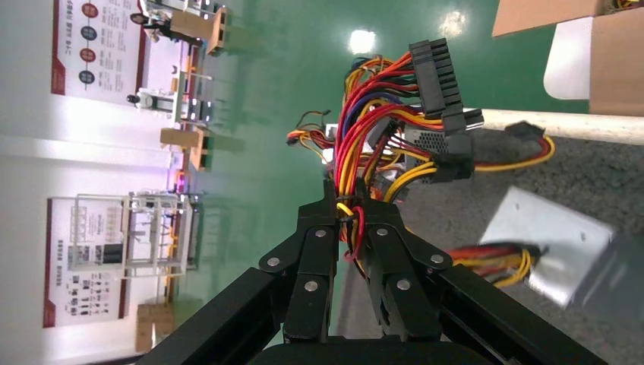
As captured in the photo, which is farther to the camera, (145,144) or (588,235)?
(145,144)

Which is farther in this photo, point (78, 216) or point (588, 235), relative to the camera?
point (78, 216)

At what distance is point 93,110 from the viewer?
6780 mm

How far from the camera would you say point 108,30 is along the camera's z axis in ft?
22.360

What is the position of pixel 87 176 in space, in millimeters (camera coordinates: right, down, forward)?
(-4895, -203, 6815)

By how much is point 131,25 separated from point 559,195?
28.372 ft

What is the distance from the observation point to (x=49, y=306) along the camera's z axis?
6686 mm

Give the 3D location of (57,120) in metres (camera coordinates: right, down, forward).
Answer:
(-5.270, -1.310, 6.491)

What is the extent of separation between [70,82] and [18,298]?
435.8 cm

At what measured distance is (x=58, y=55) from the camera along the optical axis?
252.54 inches

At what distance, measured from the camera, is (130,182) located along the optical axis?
284.26 inches

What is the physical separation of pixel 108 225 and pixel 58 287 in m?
1.544

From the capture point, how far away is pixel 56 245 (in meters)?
6.648

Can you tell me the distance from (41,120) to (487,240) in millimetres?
8295

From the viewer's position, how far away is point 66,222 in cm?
669.1

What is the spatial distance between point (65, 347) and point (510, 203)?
9209mm

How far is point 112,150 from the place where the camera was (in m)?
7.000

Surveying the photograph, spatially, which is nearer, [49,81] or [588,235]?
[588,235]

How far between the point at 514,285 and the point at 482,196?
0.144 metres

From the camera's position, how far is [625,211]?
0.384 meters

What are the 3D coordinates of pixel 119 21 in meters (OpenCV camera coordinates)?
(-4.289, -3.476, 6.900)
